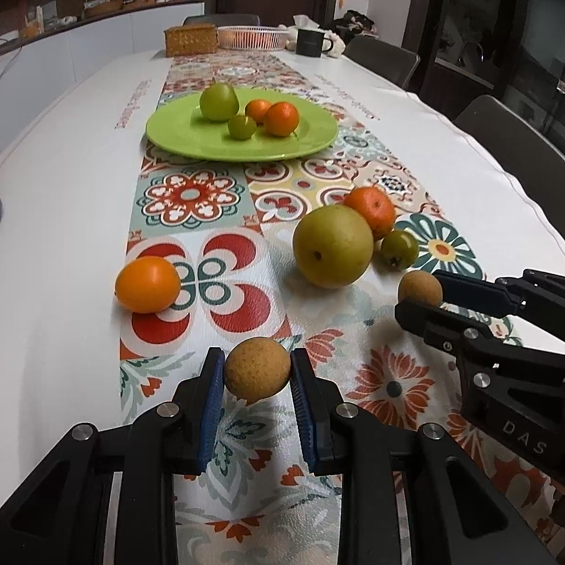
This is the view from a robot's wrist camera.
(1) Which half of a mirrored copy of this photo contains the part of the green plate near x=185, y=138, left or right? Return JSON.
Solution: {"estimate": "right"}
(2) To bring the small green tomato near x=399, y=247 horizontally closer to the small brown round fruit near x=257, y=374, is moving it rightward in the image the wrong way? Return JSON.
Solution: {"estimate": "yes"}
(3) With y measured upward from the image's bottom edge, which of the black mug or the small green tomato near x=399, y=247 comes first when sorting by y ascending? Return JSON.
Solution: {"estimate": "the small green tomato"}
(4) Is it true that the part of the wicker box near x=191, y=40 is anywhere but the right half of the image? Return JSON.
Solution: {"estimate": "yes"}
